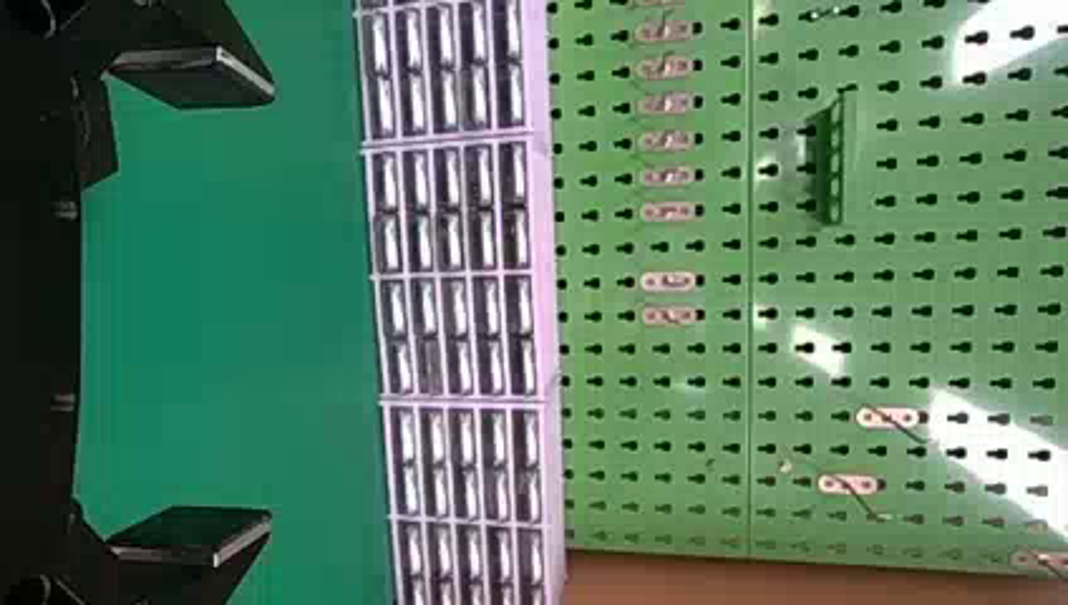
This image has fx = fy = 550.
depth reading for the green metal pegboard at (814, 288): 29.7 inches
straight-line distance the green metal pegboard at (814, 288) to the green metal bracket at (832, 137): 8.0 inches
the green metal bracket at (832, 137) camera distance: 27.2 inches
